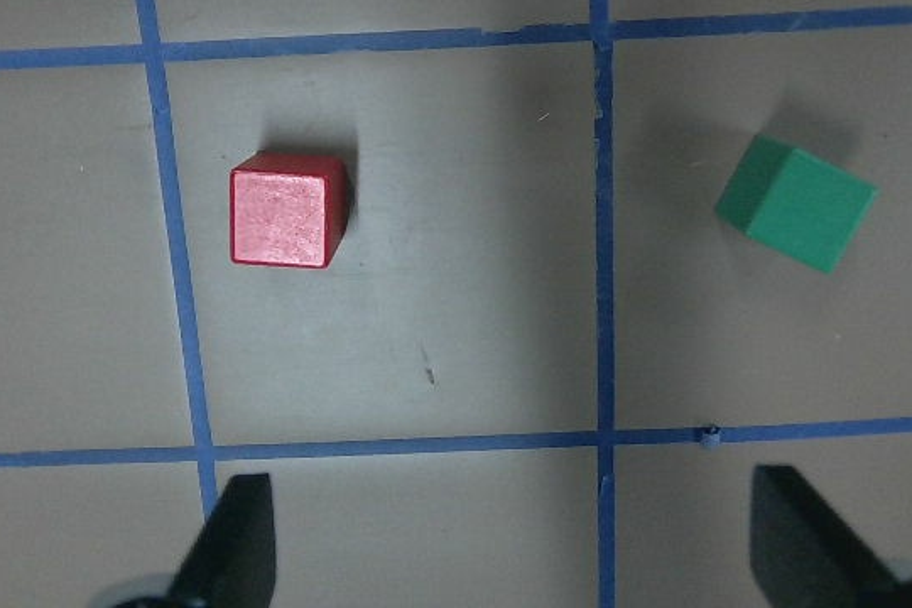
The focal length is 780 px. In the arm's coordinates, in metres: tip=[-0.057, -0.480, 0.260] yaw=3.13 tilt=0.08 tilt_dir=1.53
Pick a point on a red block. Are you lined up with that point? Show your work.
Red block: at (289, 198)
Going straight down, the gripper lands at: (471, 212)
Gap right in the image: about -0.090 m
Gap up in the image: about 0.020 m
Image right, in the arm's axes = (cos(yaw), sin(yaw)) = (cos(3.13), sin(3.13)) = (-1.000, 0.012)
Image up, in the arm's axes = (-sin(yaw), cos(yaw)) = (-0.012, -1.000)
Move = gap right * image right + gap up * image up = -0.090 * (-1.000, 0.012) + 0.020 * (-0.012, -1.000) = (0.090, -0.021) m
Goal = tip + move = (-0.057, -0.480) + (0.090, -0.021) = (0.033, -0.501) m
Length of the move = sqrt(0.090^2 + (-0.021)^2) = 0.092 m
Lined up (within 0.02 m)? 0.092 >= 0.02, so no
